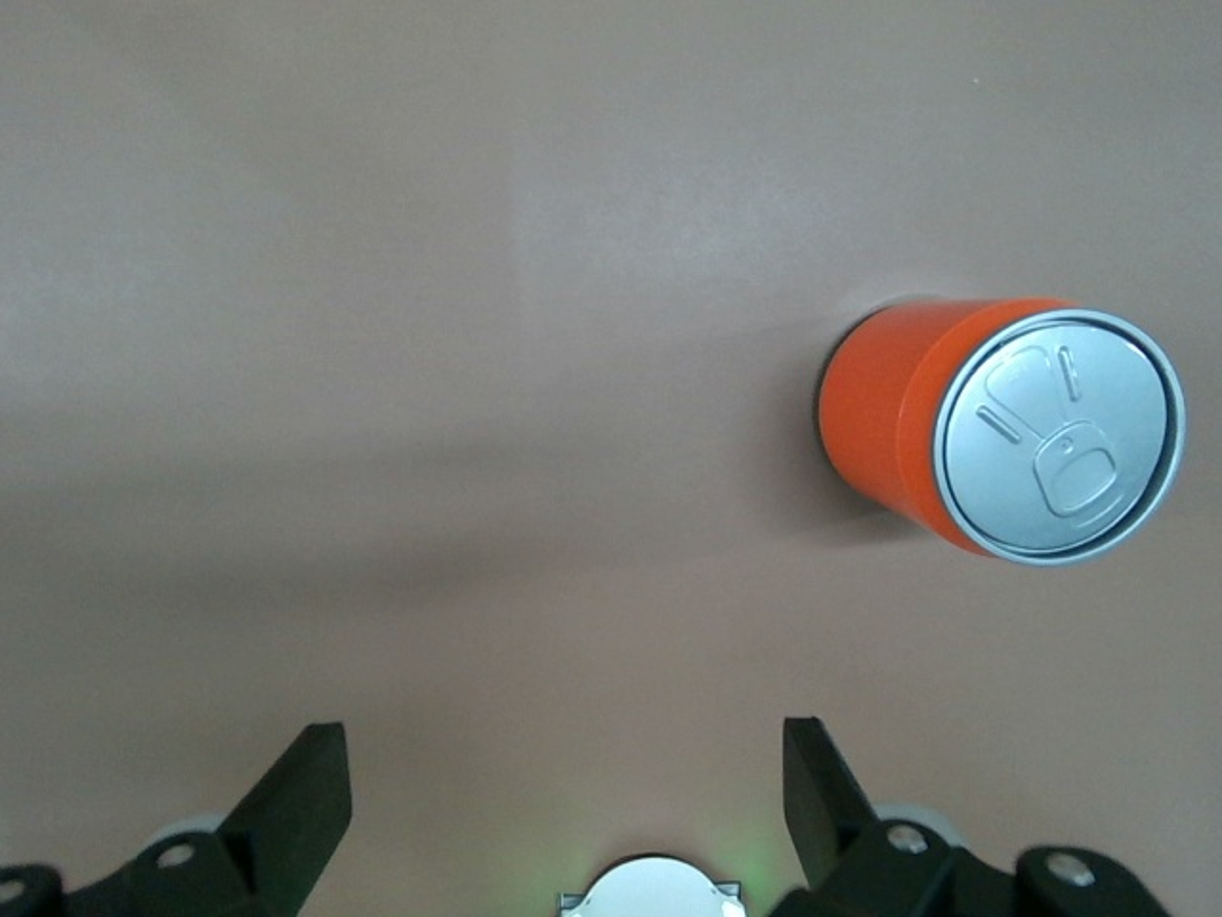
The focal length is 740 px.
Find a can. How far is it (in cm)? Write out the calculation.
Position in the image: (1020, 425)
Edges: (1001, 300), (1001, 556)
Size in pixels = 556 − 300 = 256 px
Physical size ≈ 16.6 cm
Distance from the camera = focal length × physical size / size in pixels = 740 × 16.6 / 256 = 48.0 cm
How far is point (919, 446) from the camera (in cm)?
47.6
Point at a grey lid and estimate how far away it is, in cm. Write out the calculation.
Position in the image: (1058, 440)
Edges: (1058, 310), (1058, 562)
Size in pixels = 562 − 310 = 252 px
Physical size ≈ 16.3 cm
Distance from the camera = focal length × physical size / size in pixels = 740 × 16.3 / 252 = 47.9 cm
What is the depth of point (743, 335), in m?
0.642
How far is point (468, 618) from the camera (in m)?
0.677
